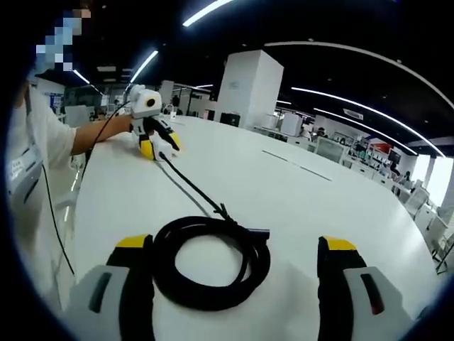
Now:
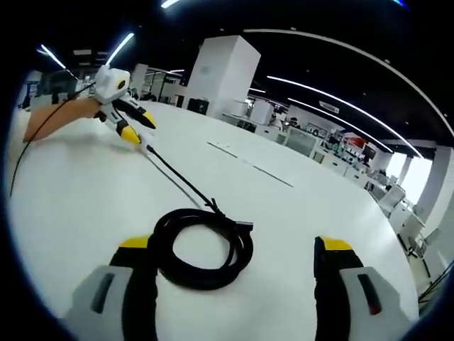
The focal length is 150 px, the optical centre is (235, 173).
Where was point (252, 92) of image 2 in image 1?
[280, 105]
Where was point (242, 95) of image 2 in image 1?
[270, 108]
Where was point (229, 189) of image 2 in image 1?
[290, 178]
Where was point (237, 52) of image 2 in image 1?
[261, 67]
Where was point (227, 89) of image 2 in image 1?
[256, 103]
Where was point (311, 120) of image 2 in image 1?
[338, 129]
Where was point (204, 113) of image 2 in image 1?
[236, 125]
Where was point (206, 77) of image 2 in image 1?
[234, 91]
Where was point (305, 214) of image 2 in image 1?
[340, 195]
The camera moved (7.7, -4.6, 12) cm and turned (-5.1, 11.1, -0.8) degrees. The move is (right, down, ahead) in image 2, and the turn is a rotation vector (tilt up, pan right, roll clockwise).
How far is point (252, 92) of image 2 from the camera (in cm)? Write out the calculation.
Same point in image 1: (280, 105)
Lens distortion: too large to triangulate
Depth ~ 521.3 cm
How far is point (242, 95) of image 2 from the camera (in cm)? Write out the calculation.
Same point in image 1: (270, 108)
Lens distortion: too large to triangulate
Depth ~ 323.9 cm
